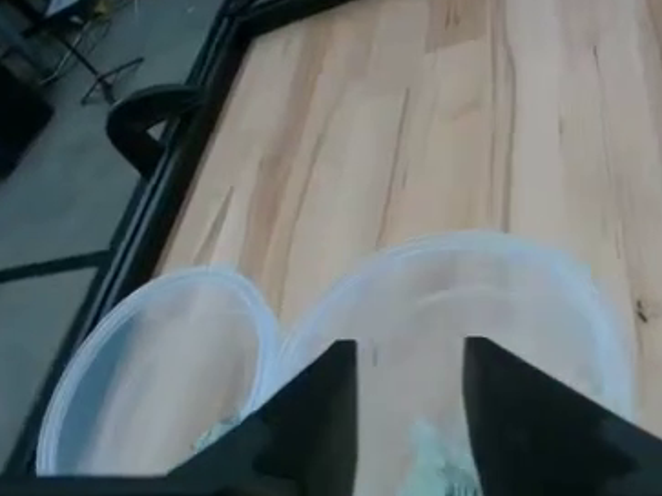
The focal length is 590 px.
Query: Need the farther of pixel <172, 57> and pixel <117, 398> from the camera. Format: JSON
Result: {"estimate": "pixel <172, 57>"}
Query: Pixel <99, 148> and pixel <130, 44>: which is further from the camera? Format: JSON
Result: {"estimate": "pixel <130, 44>"}
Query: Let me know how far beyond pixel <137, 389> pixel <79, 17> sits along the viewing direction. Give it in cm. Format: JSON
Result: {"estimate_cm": 330}
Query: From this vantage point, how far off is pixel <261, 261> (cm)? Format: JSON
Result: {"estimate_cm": 36}
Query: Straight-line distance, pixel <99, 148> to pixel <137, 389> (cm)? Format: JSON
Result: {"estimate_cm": 259}
